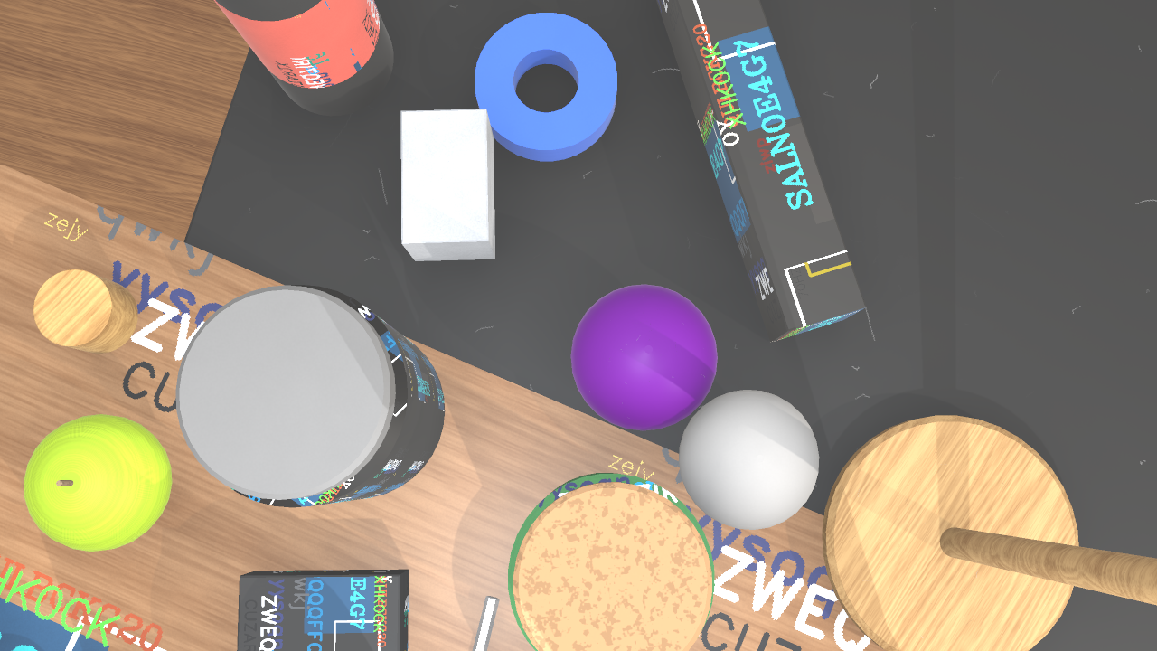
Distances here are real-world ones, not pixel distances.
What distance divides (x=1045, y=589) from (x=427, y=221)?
0.330 meters

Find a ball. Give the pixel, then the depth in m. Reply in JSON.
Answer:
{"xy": [644, 357], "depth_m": 0.457}

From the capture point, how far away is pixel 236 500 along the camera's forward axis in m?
0.512

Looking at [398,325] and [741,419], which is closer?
[741,419]

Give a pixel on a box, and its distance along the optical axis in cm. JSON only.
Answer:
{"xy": [447, 184], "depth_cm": 49.1}

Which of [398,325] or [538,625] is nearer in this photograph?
[538,625]

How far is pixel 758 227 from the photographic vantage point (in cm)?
48.8

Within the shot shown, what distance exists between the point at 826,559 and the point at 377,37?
0.321 m

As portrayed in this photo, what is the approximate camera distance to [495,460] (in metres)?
0.515

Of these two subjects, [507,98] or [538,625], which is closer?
[538,625]

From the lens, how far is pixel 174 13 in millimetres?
1520

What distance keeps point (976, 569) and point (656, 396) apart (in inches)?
6.85

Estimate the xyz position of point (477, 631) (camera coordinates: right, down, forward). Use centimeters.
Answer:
(-4.7, 14.3, 50.1)

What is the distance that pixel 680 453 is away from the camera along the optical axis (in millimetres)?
482

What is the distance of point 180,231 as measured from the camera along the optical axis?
1.478 meters

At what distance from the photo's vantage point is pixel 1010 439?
50.3 centimetres

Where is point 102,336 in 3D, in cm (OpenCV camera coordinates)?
(-22.0, 0.5, 49.7)

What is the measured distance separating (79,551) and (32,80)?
1216mm

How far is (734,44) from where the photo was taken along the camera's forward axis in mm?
500
